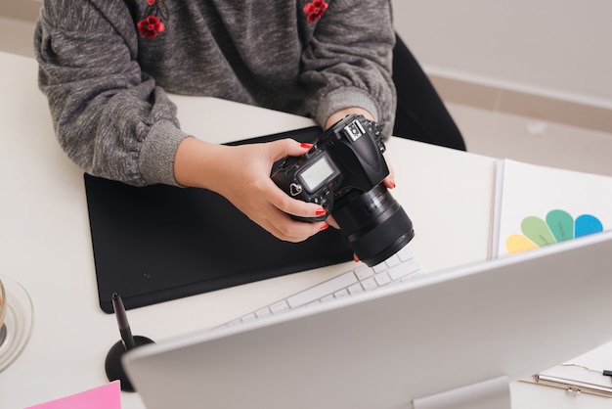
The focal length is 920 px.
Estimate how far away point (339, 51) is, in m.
1.14
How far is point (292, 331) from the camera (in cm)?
68.7
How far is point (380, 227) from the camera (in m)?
0.94
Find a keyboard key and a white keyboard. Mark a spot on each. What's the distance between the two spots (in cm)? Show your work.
Keyboard key: pixel (322, 290), depth ≈ 101.4 cm
White keyboard: pixel (344, 286), depth ≈ 101.7 cm
Difference in the image plane ≈ 2.5 cm
Depth difference = 101.7 - 101.4 = 0.3 cm
Total distance = √(difference in the image plane² + depth difference²) = √(2.5² + 0.3²) = 2.5 cm
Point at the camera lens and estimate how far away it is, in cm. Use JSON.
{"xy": [373, 224], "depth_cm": 94.2}
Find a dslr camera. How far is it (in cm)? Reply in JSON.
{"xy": [350, 187], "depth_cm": 91.7}
